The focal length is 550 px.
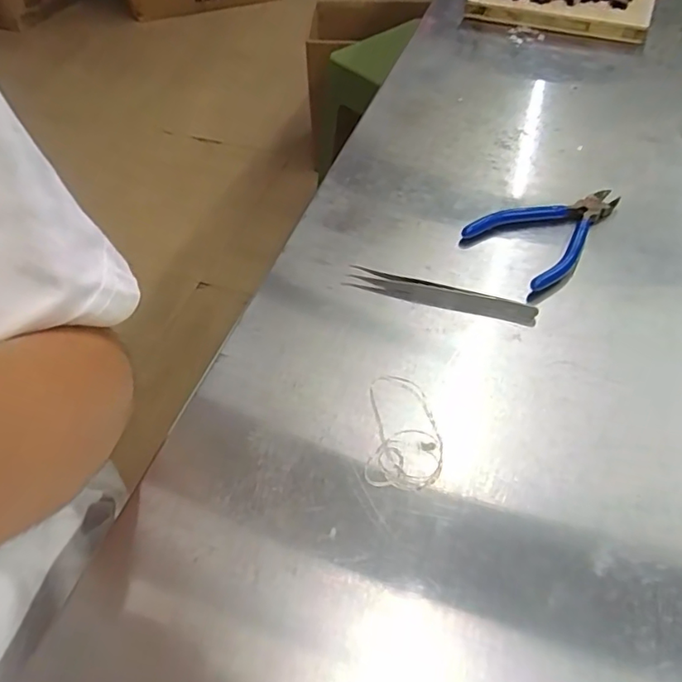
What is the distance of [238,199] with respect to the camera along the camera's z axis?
5.231 feet

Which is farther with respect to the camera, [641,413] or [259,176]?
[259,176]

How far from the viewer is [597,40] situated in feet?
1.96

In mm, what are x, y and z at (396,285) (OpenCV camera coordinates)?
(39, -39, 389)

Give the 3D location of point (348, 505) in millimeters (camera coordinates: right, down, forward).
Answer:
(4, 91, 305)

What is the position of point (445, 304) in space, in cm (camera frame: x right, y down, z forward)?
(7.3, -2.5, 38.4)

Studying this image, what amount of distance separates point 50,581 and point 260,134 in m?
1.57

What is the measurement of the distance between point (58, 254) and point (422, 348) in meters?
0.22

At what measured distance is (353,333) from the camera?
1.203ft

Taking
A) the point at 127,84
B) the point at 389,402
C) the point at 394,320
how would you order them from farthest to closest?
1. the point at 127,84
2. the point at 394,320
3. the point at 389,402

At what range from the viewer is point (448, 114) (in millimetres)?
522

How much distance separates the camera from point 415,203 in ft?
1.46

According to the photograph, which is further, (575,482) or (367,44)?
(367,44)

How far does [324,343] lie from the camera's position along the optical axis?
1.187 ft

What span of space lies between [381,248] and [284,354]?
0.12 m

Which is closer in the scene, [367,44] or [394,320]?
[394,320]

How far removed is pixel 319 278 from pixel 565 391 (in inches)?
7.15

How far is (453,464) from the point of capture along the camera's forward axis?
30.7cm

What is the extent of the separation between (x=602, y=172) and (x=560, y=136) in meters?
0.06

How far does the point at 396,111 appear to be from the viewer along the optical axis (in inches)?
20.85

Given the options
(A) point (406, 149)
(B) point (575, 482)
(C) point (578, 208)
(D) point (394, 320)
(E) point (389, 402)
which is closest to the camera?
(B) point (575, 482)

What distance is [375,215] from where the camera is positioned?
43.7cm

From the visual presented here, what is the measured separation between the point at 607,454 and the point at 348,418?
0.477 ft
